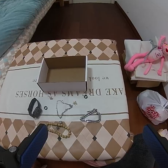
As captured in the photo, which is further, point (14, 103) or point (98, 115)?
point (14, 103)

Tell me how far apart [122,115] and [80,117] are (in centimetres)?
15.1

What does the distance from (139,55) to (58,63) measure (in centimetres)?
68.1

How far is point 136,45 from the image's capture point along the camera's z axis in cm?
88.7

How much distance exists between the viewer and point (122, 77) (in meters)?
0.46

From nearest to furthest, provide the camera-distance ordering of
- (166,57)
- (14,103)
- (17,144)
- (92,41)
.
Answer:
(17,144) → (14,103) → (92,41) → (166,57)

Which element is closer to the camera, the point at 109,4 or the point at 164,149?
the point at 164,149

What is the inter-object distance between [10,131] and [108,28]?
60.51 inches

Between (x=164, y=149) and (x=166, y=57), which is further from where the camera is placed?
(x=166, y=57)

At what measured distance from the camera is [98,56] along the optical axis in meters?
0.52

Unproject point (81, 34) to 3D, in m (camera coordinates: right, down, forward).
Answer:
(-0.047, -0.611, 1.316)

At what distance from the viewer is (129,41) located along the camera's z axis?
36.22 inches

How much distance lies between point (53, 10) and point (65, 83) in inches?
81.71

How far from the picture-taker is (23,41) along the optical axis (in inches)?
25.60

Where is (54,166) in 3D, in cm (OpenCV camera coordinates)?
(-22.9, 58.4, 63.1)

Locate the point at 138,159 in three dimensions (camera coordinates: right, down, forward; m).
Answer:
(0.173, 0.244, 0.276)

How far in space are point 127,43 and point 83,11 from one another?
49.66 inches

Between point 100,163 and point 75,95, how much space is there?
0.945 feet

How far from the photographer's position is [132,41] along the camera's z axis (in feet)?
3.00

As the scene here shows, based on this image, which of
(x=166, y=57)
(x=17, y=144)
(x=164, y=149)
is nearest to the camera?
(x=164, y=149)

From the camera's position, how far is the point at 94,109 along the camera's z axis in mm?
395

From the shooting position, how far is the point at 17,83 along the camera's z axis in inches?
18.40

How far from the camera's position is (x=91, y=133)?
354 mm
